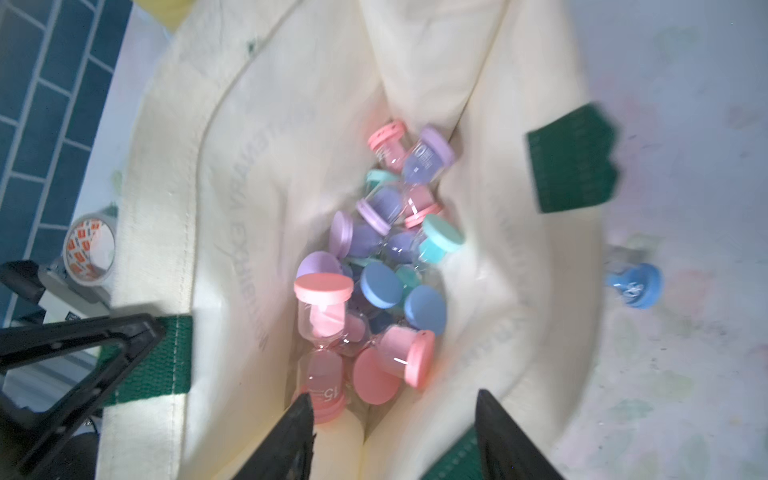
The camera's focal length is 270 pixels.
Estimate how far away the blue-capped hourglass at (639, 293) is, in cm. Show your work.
Actual span ≈ 4.3 cm
Edge pixels: (630, 266), (645, 308)
Apparent span = √((645 − 630)² + (308 − 266)²) = 45 px
Depth = focal length × actual span ÷ apparent span = 270 × 4.3 ÷ 45 = 25.8 cm
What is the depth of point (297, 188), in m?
0.223
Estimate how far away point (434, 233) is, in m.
0.249
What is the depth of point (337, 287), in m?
0.208
